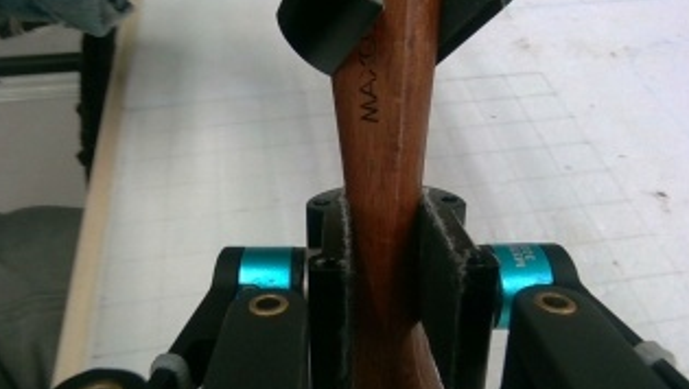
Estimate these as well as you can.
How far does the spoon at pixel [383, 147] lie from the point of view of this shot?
The distance from the camera to the spoon at pixel [383, 147] is 8.4 cm.
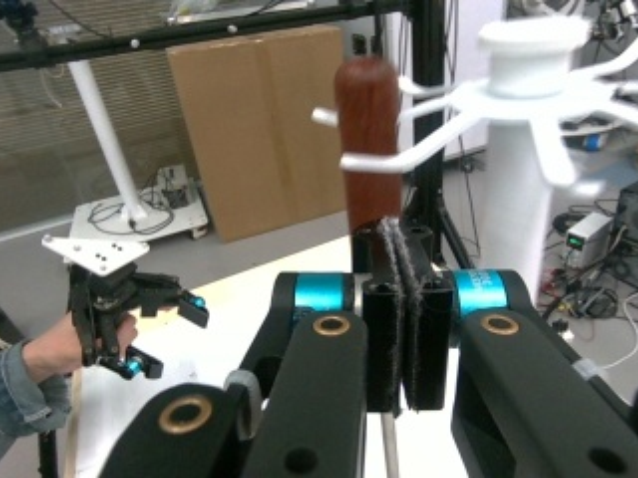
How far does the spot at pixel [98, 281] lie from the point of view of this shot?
The distance from the camera to the spot at pixel [98, 281] is 45.1 cm.
